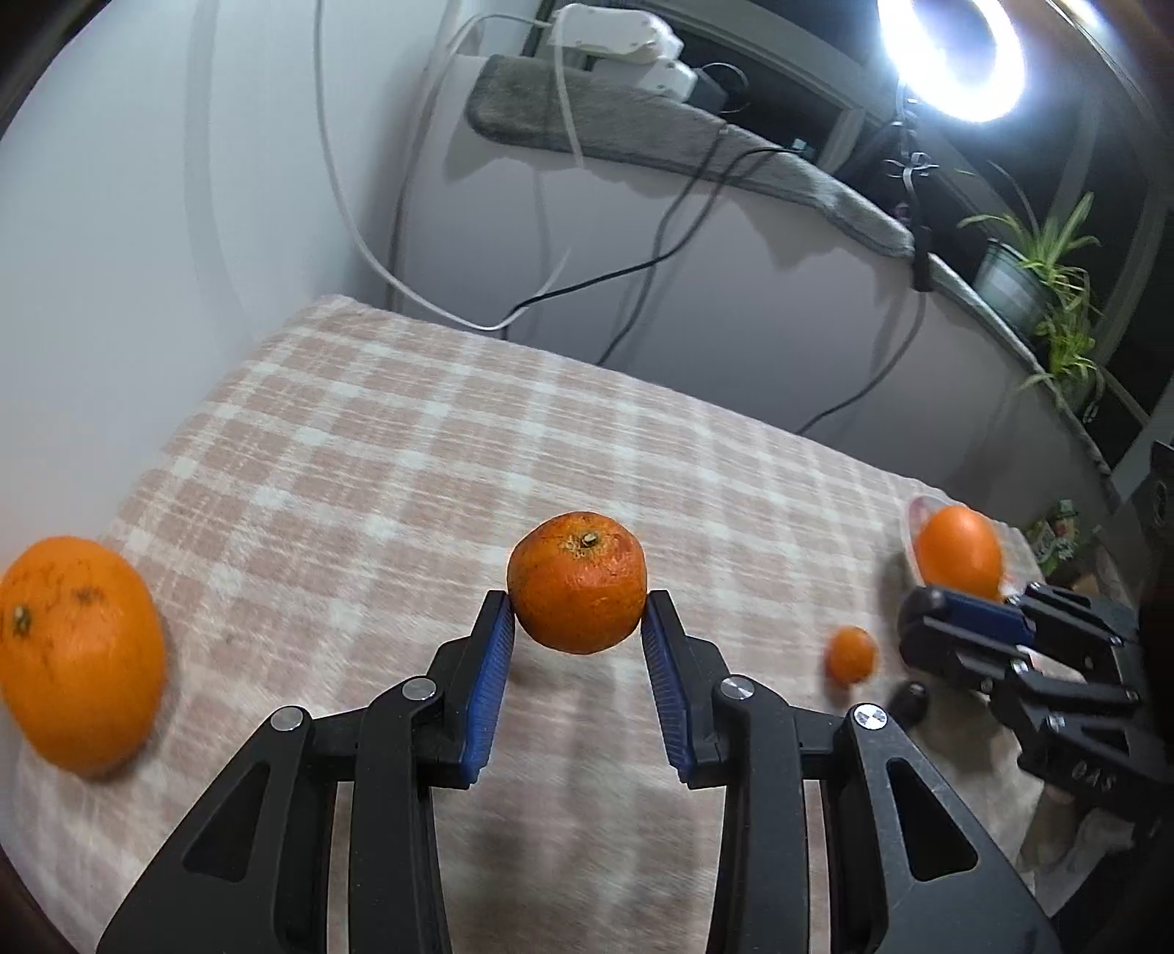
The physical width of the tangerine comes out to 37 mm.
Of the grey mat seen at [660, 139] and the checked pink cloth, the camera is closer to the checked pink cloth.
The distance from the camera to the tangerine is 108 mm.
